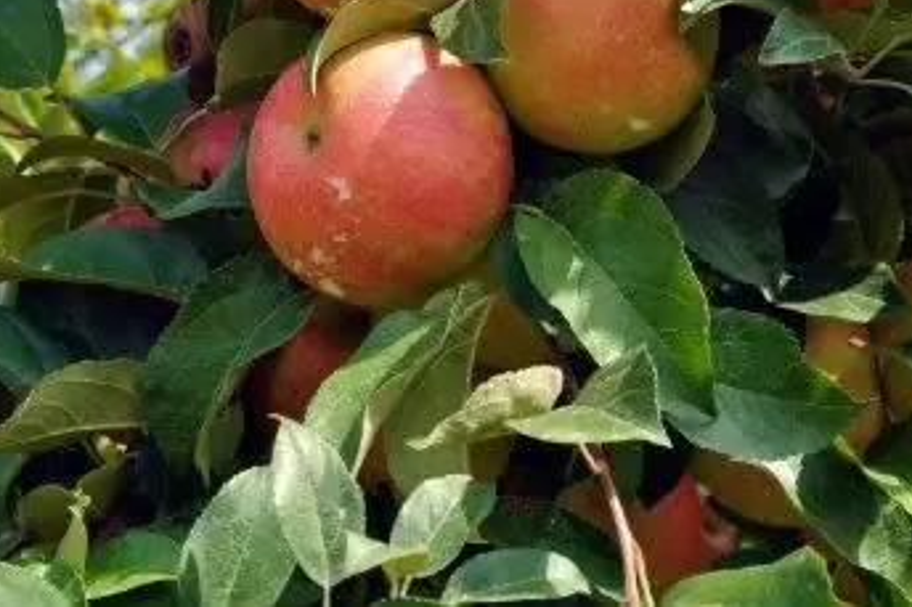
[INFO] sensor-to-leaf near (216,351) distance (millimetres): 847
